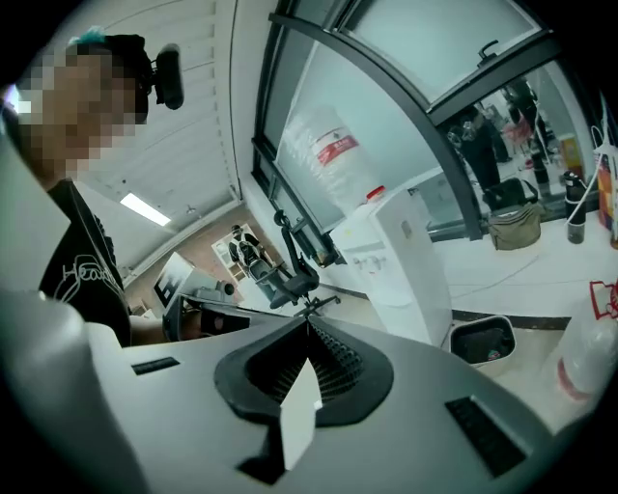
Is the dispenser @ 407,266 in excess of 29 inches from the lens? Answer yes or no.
No.
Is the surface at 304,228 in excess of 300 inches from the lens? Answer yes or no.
No.
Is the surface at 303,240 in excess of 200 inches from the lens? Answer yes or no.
No.
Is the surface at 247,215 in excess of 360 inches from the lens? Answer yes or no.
No.
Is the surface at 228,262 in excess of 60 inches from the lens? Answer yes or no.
Yes.
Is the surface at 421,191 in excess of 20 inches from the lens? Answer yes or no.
Yes.
